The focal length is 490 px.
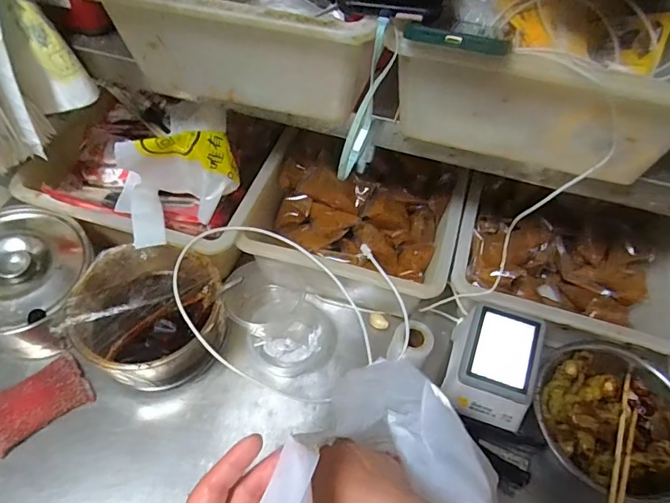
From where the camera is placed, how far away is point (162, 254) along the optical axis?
65.0 cm

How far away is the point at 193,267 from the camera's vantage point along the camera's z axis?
62.6cm

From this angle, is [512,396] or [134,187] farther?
[134,187]

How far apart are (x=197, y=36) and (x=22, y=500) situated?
0.533m

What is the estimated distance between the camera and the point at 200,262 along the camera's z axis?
62.9cm

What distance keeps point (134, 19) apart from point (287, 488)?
0.412 meters

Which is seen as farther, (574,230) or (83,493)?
(574,230)

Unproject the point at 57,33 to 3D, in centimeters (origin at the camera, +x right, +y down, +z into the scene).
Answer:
(-30.3, -23.8, 53.8)

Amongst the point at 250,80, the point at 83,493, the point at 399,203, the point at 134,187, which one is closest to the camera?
the point at 250,80

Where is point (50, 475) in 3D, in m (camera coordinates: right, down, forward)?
(-0.327, 0.258, 0.566)

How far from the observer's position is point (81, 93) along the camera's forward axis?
57.1 cm

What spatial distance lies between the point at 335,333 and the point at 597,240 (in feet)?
1.240

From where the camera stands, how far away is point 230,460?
31.6cm

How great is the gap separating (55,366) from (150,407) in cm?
13.8

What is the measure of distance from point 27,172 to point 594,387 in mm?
803

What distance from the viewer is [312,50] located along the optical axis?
438mm

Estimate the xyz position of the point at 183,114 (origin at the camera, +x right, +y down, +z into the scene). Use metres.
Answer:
(-0.213, -0.193, 0.692)

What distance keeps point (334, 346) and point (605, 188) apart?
380mm

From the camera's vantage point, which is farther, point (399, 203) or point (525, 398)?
point (399, 203)

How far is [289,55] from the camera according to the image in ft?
1.471

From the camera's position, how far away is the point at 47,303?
59.7 cm

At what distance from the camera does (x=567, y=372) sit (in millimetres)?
619

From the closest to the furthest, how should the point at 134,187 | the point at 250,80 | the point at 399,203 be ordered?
the point at 250,80
the point at 134,187
the point at 399,203
